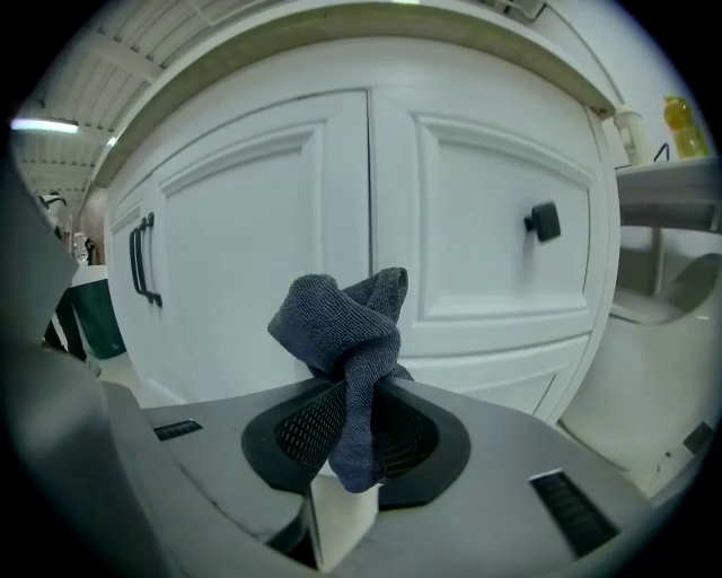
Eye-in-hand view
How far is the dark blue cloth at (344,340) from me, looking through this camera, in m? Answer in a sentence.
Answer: In this image, the depth of the dark blue cloth at (344,340) is roughly 0.086 m.
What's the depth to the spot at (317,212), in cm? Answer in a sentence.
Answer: The distance between the lens and the spot at (317,212) is 11.0 cm.
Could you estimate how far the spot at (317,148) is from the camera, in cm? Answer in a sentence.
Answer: The spot at (317,148) lies at roughly 9.9 cm from the camera.
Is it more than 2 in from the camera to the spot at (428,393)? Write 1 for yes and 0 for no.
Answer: 1
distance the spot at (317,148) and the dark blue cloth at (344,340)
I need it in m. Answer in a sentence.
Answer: The segment joining the spot at (317,148) and the dark blue cloth at (344,340) has a length of 0.129 m.
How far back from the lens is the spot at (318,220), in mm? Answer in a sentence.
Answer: Along the camera's viewing axis, the spot at (318,220) is 111 mm out.
